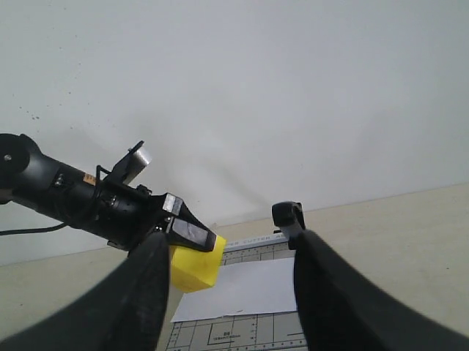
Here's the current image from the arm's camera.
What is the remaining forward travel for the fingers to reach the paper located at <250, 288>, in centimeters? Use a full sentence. The approach-axis offset between the TCP and the paper located at <250, 288> is 30.6 cm.
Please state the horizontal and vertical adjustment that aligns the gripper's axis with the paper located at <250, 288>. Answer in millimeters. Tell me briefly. Move 27 mm right and 271 mm down.
